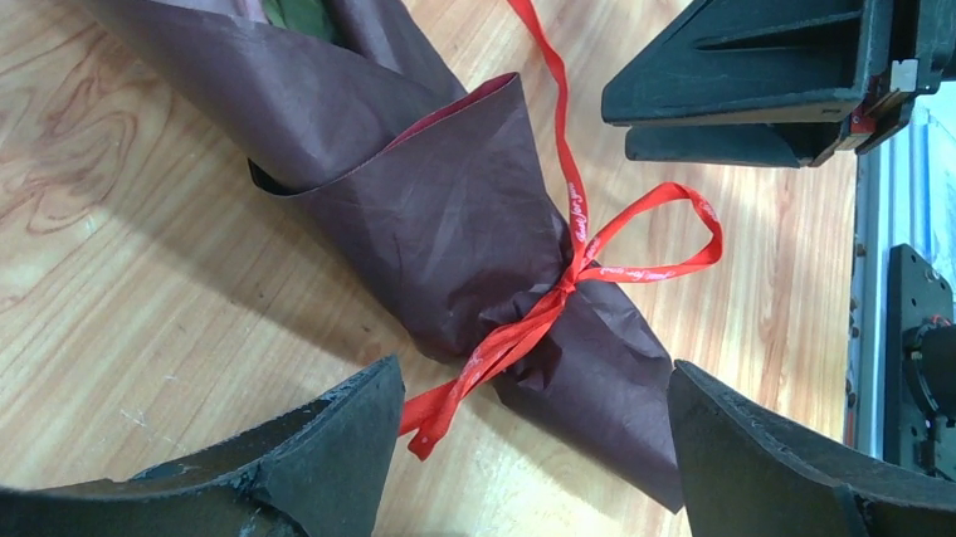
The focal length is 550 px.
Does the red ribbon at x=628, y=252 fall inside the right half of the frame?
yes
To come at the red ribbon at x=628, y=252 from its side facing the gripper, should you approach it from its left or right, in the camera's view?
left
